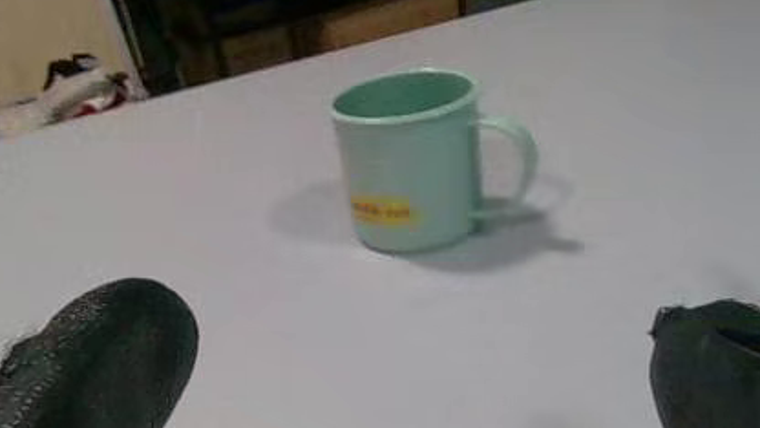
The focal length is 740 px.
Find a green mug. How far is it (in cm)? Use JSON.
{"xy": [408, 161], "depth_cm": 35.5}
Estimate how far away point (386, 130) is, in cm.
34.6
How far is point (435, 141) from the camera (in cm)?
35.3
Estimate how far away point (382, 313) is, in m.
0.352
